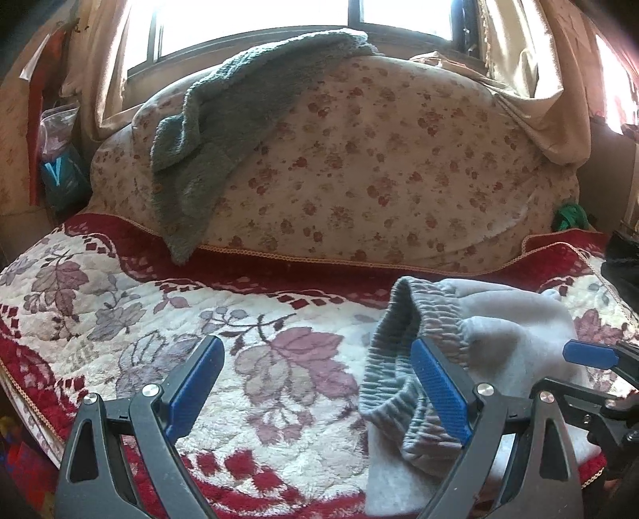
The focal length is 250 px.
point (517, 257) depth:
44.5 cm
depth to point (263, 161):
50.1 cm
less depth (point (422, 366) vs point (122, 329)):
Point (422, 366)
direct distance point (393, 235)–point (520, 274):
32.7 cm
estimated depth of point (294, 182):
49.6 cm
